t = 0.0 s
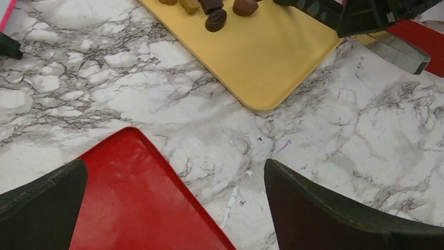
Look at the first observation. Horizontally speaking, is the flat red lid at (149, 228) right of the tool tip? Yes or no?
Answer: no
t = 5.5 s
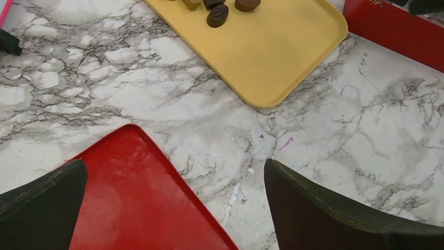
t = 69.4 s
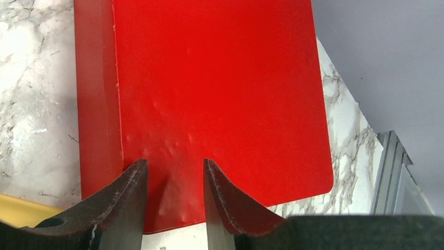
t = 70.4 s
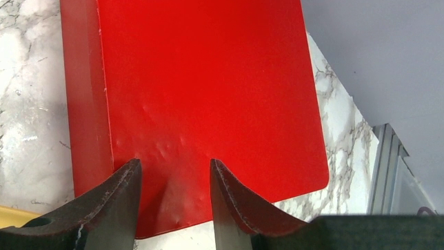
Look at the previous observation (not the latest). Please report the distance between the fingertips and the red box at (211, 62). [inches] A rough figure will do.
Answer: about 3 inches
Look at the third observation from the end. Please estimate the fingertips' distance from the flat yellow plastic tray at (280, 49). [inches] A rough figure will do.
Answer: about 13 inches
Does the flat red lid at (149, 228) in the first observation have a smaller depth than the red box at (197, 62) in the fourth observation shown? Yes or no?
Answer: no
